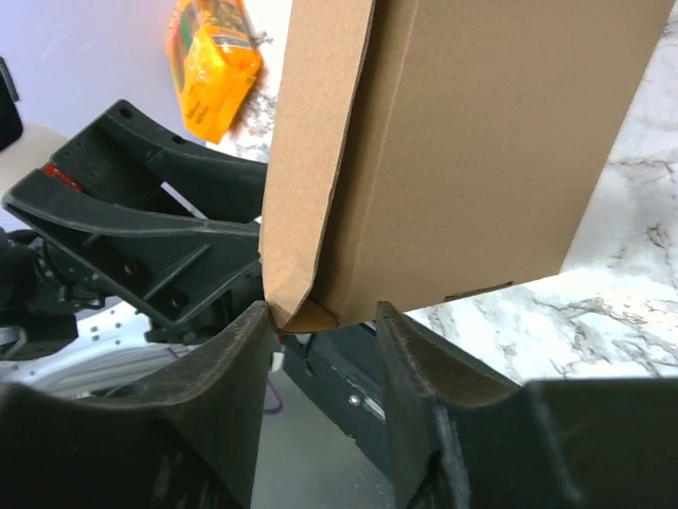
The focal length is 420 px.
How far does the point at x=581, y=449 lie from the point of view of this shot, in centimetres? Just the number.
3.1

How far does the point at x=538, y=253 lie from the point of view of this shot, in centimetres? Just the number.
23.5

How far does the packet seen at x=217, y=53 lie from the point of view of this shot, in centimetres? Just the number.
48.3

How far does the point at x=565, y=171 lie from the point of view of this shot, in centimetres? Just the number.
21.2

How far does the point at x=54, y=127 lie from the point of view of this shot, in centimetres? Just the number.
57.1

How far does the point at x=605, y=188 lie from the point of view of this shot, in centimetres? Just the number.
23.8

